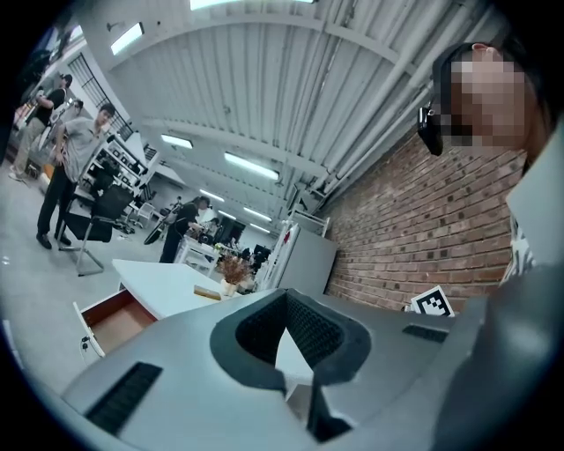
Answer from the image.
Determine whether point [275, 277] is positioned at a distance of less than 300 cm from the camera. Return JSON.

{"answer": true}

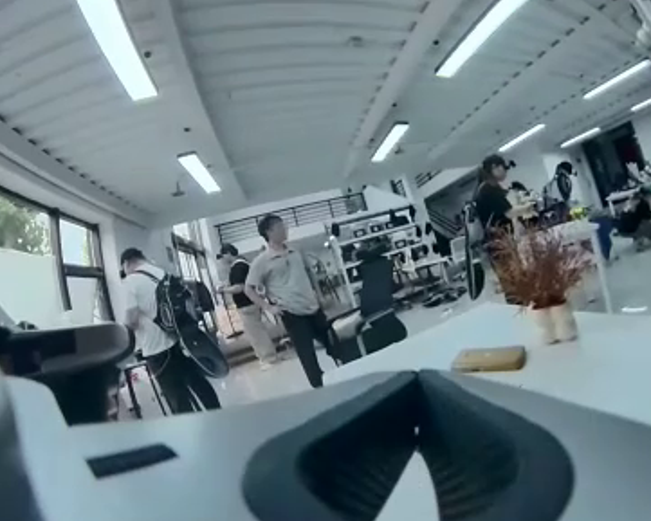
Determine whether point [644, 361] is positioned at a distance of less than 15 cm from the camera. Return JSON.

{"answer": false}

